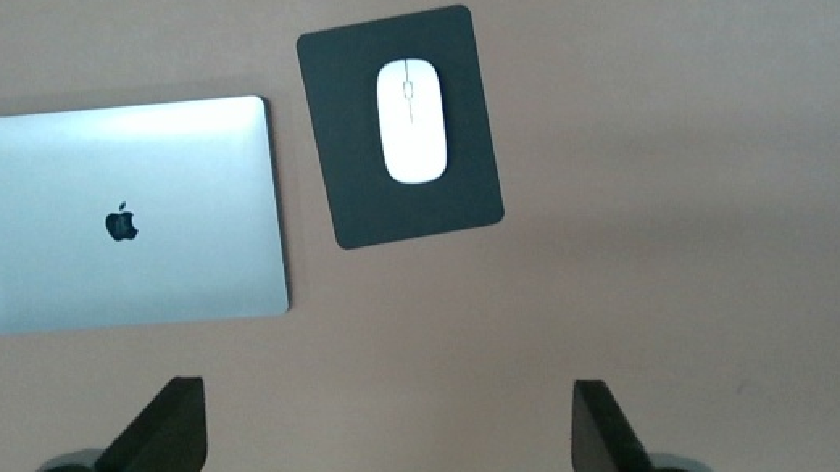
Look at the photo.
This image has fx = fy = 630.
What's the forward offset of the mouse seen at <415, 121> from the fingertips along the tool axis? Around 412 millimeters forward.
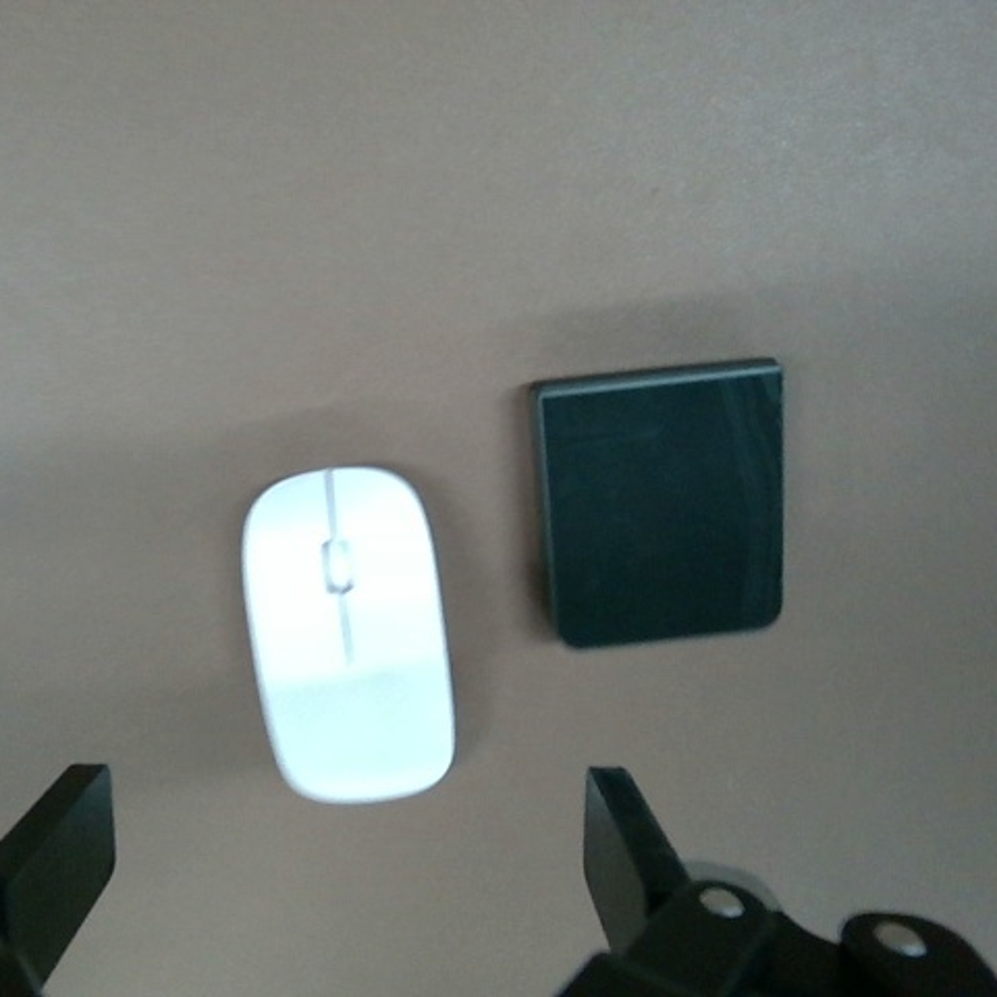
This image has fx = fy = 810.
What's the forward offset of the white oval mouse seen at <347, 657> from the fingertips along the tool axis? Around 78 millimeters forward.
